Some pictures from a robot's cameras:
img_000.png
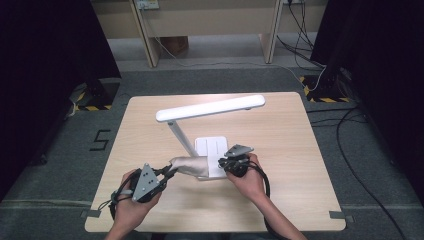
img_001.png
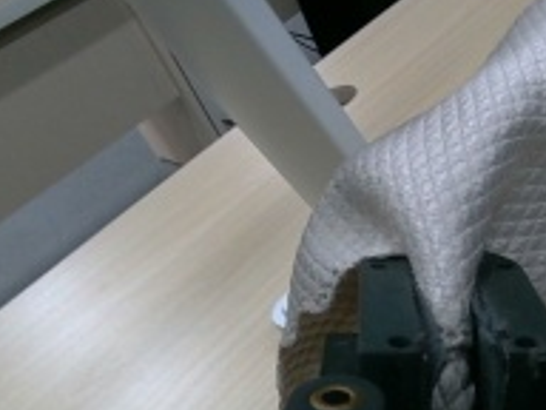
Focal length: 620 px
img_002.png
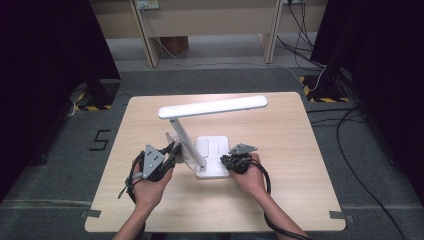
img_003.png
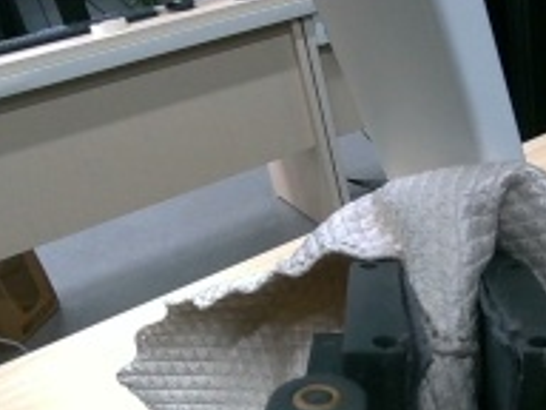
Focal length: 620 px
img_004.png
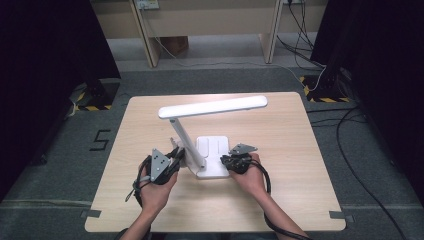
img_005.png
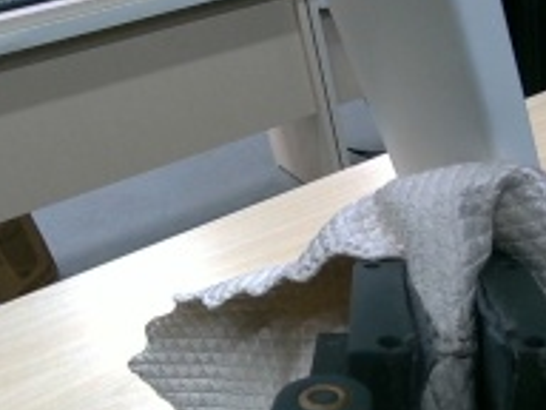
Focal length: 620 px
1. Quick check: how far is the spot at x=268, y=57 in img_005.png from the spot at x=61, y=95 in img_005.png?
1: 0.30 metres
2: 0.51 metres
2
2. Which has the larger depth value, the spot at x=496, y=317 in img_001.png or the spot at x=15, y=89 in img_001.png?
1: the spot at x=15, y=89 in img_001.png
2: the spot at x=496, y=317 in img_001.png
1
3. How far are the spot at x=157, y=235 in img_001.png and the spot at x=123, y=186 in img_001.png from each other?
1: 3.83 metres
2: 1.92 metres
2
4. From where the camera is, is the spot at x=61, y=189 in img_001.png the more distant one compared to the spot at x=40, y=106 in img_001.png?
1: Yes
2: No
1
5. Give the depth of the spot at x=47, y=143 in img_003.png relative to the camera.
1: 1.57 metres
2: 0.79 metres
1
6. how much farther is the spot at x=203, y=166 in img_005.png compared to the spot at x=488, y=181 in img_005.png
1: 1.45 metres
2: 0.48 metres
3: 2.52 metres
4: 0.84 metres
3
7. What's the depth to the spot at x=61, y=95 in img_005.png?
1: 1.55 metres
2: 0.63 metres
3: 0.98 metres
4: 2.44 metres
1
